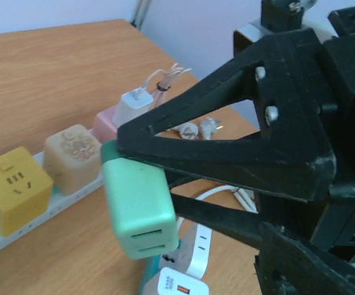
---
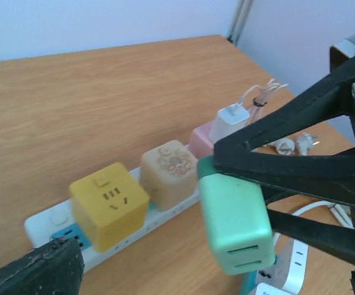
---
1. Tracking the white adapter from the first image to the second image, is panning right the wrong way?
no
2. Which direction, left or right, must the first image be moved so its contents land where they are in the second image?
right
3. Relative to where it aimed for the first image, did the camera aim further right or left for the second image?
left
